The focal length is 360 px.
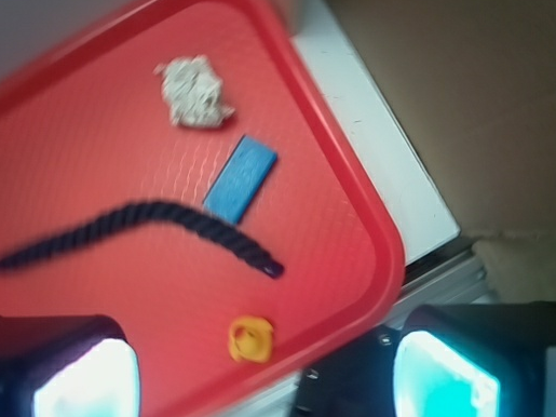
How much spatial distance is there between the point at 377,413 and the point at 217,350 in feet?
0.396

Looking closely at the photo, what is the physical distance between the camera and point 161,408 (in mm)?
267

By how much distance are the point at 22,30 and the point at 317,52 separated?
220mm

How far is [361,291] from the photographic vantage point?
0.273 m

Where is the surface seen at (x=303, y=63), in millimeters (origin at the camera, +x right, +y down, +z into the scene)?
(19, -107, 261)

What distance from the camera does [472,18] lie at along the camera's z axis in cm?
16.5

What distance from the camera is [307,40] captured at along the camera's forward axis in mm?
280

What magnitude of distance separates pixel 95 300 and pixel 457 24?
30.0 cm

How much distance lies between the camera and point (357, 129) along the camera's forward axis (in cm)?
27.9

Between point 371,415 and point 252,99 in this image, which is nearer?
point 371,415

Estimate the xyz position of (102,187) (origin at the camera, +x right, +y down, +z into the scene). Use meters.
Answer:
(-0.138, -0.017, 0.270)

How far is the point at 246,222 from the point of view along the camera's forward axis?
0.271 meters

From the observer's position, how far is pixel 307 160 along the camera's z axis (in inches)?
10.77

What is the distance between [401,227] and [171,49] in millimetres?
227

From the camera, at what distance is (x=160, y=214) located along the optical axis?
0.261 meters

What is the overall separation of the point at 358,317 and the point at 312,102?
0.526 ft

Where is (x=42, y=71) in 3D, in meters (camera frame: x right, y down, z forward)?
(-0.185, -0.108, 0.260)

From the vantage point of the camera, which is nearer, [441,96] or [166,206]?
[441,96]

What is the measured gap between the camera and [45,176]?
26.9 centimetres

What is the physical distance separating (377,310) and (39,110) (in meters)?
0.308
